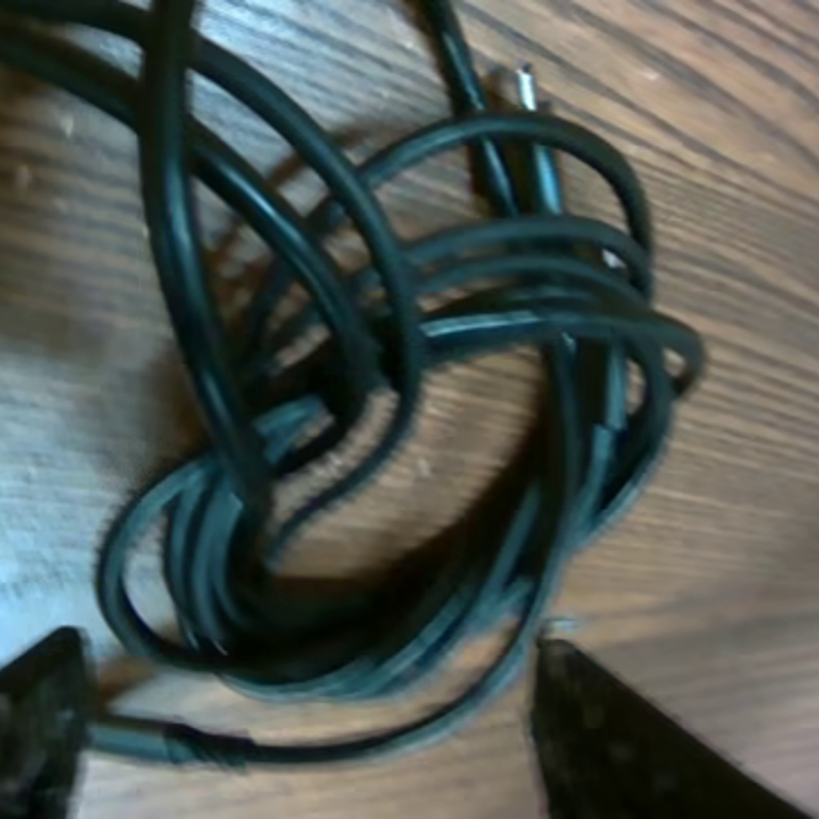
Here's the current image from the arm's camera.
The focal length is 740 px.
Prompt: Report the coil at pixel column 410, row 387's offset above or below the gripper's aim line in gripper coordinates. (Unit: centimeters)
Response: 2.4 up

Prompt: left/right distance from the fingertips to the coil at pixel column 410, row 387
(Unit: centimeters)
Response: 1.5 right

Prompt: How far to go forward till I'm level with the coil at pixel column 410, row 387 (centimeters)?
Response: 3.7

